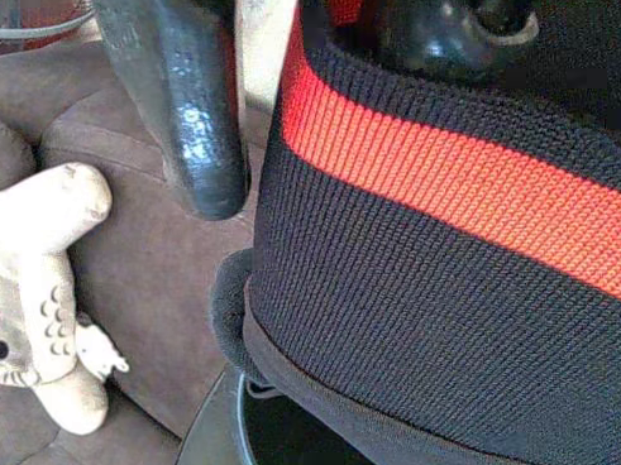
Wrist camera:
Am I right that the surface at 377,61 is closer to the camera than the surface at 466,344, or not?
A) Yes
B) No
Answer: A) Yes
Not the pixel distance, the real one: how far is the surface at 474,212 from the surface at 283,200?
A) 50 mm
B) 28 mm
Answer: B) 28 mm
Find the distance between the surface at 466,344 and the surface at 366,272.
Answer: 20 mm.
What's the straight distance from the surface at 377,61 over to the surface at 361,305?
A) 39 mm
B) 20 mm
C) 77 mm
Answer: A) 39 mm
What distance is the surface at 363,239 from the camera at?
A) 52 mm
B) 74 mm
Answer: B) 74 mm
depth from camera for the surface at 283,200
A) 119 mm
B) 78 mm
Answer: B) 78 mm
